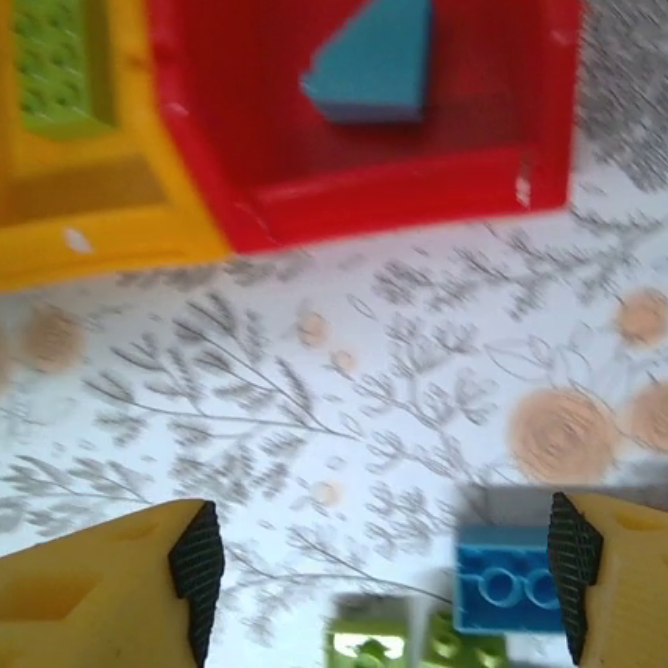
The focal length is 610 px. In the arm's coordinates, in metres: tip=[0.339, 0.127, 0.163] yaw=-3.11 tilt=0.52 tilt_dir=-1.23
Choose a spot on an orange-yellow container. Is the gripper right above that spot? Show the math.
Orange-yellow container: at (60, 238)
Where the gripper would land: (445, 402)
Offset right in the image ≈ -0.137 m
Offset up in the image ≈ 0.064 m
Image right, in the arm's axes = (cos(yaw), sin(yaw)) = (cos(-3.11), sin(-3.11)) = (-1.000, -0.032)
Image up, in the arm's axes = (-sin(yaw), cos(yaw)) = (0.032, -1.000)
Move = offset right * image right + offset up * image up = -0.137 * (-1.000, -0.032) + 0.064 * (0.032, -1.000) = (0.139, -0.060) m
Goal = tip + move = (0.339, 0.127) + (0.139, -0.060) = (0.478, 0.067) m
Distance to move = sqrt(0.139^2 + (-0.060)^2) = 0.151 m
Lined up (within 0.02 m)? 0.151 >= 0.02, so no
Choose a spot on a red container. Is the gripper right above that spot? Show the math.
Red container: at (388, 183)
Where the gripper would land: (445, 402)
Offset right in the image ≈ -0.015 m
Offset up in the image ≈ 0.077 m
Image right, in the arm's axes = (cos(yaw), sin(yaw)) = (cos(-3.11), sin(-3.11)) = (-1.000, -0.032)
Image up, in the arm's axes = (-sin(yaw), cos(yaw)) = (0.032, -1.000)
Move = offset right * image right + offset up * image up = -0.015 * (-1.000, -0.032) + 0.077 * (0.032, -1.000) = (0.017, -0.077) m
Goal = tip + move = (0.339, 0.127) + (0.017, -0.077) = (0.356, 0.050) m
Distance to move = sqrt(0.017^2 + (-0.077)^2) = 0.079 m
Lined up (within 0.02 m)? 0.079 >= 0.02, so no
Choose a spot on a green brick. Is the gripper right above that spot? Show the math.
Green brick: at (60, 50)
Where the gripper would land: (445, 402)
Offset right in the image ≈ -0.150 m
Offset up in the image ≈ 0.143 m
Image right, in the arm's axes = (cos(yaw), sin(yaw)) = (cos(-3.11), sin(-3.11)) = (-1.000, -0.032)
Image up, in the arm's axes = (-sin(yaw), cos(yaw)) = (0.032, -1.000)
Move = offset right * image right + offset up * image up = -0.150 * (-1.000, -0.032) + 0.143 * (0.032, -1.000) = (0.155, -0.138) m
Goal = tip + move = (0.339, 0.127) + (0.155, -0.138) = (0.494, -0.011) m
Distance to move = sqrt(0.155^2 + (-0.138)^2) = 0.208 m
Lined up (within 0.02 m)? 0.208 >= 0.02, so no
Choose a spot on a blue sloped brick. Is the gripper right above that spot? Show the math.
Blue sloped brick: at (373, 71)
Where the gripper would land: (445, 402)
Offset right in the image ≈ -0.020 m
Offset up in the image ≈ 0.119 m
Image right, in the arm's axes = (cos(yaw), sin(yaw)) = (cos(-3.11), sin(-3.11)) = (-1.000, -0.032)
Image up, in the arm's axes = (-sin(yaw), cos(yaw)) = (0.032, -1.000)
Move = offset right * image right + offset up * image up = -0.020 * (-1.000, -0.032) + 0.119 * (0.032, -1.000) = (0.024, -0.118) m
Goal = tip + move = (0.339, 0.127) + (0.024, -0.118) = (0.363, 0.009) m
Distance to move = sqrt(0.024^2 + (-0.118)^2) = 0.120 m
Lined up (within 0.02 m)? 0.120 >= 0.02, so no
